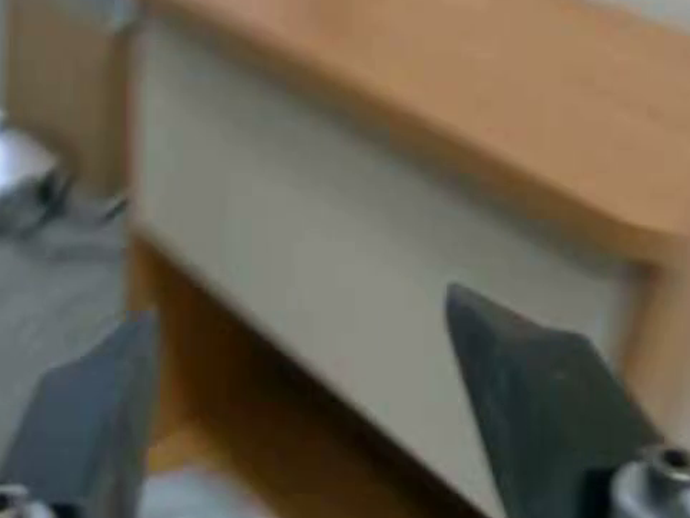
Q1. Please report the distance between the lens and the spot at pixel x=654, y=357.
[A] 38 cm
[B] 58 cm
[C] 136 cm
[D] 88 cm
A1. [A]

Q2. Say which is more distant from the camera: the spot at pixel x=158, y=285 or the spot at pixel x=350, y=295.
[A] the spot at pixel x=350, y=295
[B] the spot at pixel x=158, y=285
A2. [B]

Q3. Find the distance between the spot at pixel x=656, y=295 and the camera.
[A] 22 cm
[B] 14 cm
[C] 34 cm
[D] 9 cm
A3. [C]

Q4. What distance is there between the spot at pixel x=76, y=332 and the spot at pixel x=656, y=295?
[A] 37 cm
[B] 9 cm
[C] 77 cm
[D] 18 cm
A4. [C]

